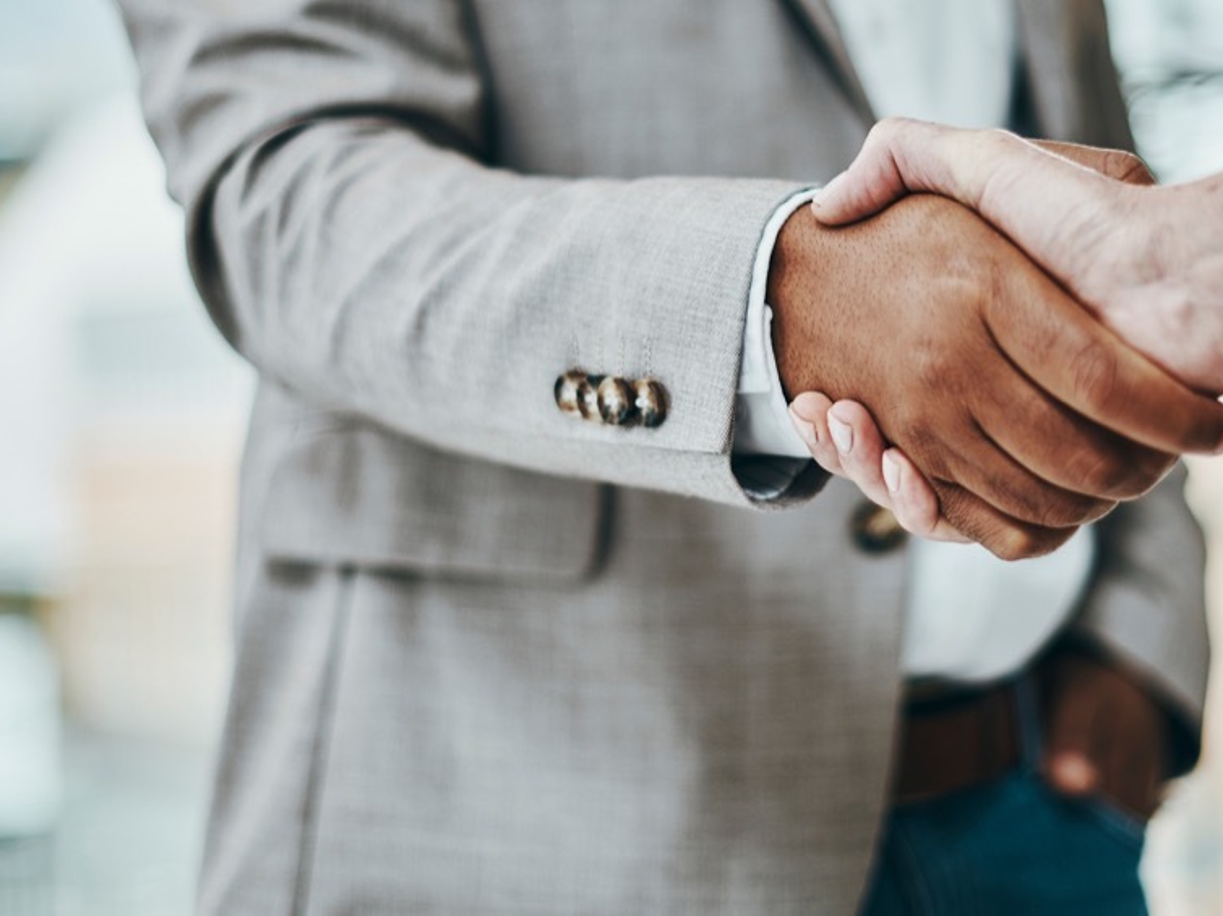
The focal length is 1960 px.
The distance from the camera to the white shirt cuff at <758, 360> is 697 mm.
The 3D distance between the white shirt cuff at <758, 360> and pixel <396, 5> comes to 253 mm.
From where the picture was taken, pixel <344, 561> is about 845 mm away.
Pixel <844, 441> lies at roughly 658 mm from the camera.
The camera is separated from pixel <474, 725> by 851 mm.
Relative to the camera, pixel <396, 5> sits at a depth of 833 mm.
The straight-line distance between pixel <844, 441> and pixel <474, 725> is 282 mm.
